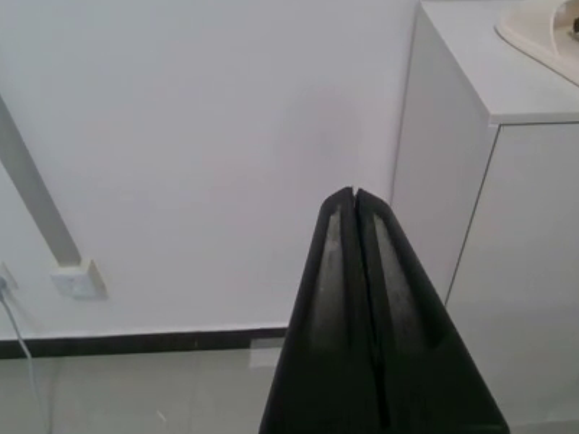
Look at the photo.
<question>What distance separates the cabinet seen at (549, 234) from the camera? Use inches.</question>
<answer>16.9in.</answer>
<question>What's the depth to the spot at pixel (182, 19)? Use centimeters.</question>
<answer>56.8cm.</answer>
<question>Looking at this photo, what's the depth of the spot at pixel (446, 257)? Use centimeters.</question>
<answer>48.0cm.</answer>
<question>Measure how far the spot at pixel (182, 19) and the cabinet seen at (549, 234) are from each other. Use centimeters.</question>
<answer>46.5cm.</answer>
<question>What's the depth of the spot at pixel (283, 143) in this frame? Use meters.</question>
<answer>0.682m.</answer>
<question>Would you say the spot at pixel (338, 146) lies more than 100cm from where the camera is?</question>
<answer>No.</answer>
